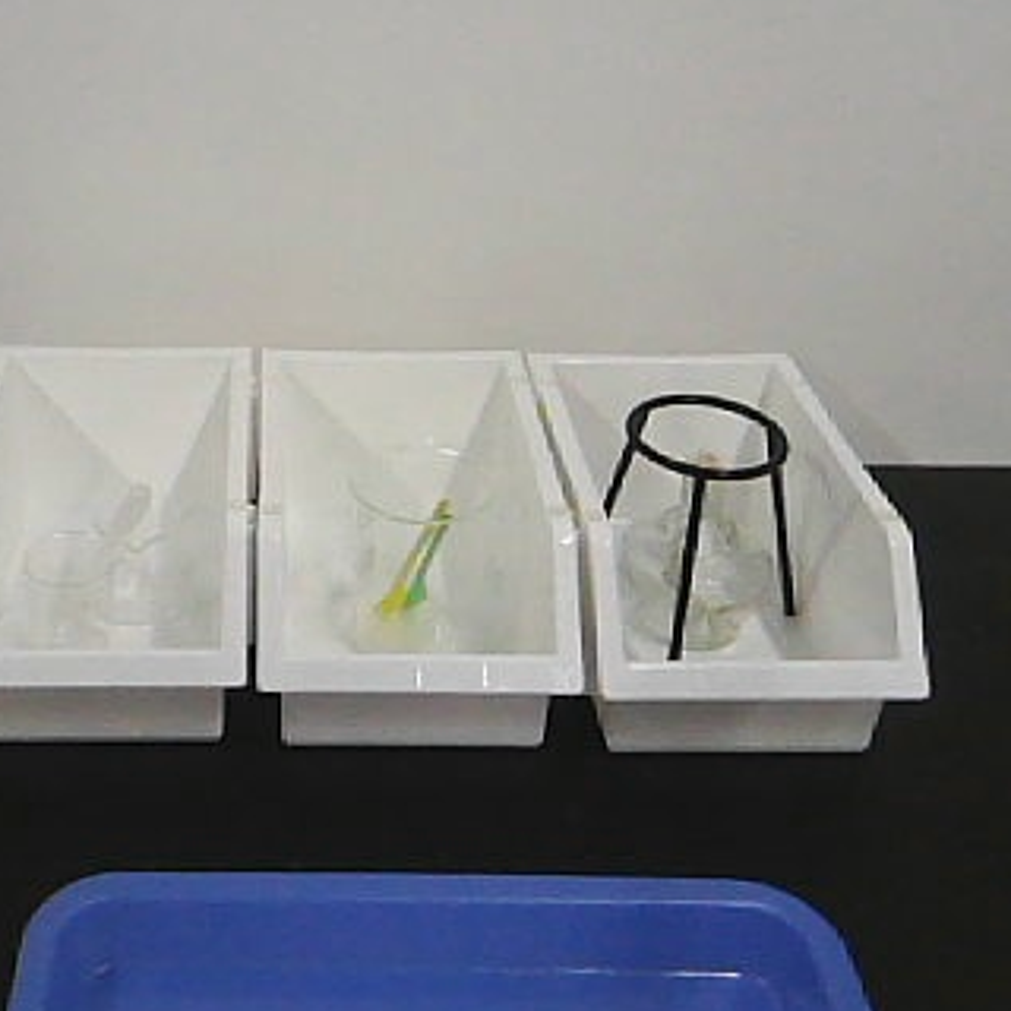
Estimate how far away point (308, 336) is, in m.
0.981
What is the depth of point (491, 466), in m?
0.924
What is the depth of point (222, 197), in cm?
94.2
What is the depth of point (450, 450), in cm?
92.7
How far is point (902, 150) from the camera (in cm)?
93.8
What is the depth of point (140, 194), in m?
0.941
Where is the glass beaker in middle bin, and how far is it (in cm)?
(412, 579), 83.7 cm
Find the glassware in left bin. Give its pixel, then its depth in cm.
(121, 592), 87.6 cm
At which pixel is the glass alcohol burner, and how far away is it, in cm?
(655, 497), 93.9 cm
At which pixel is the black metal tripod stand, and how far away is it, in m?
(636, 415), 0.909 m
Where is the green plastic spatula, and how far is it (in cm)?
(418, 595), 84.3 cm
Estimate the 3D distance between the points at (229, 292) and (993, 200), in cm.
47.1
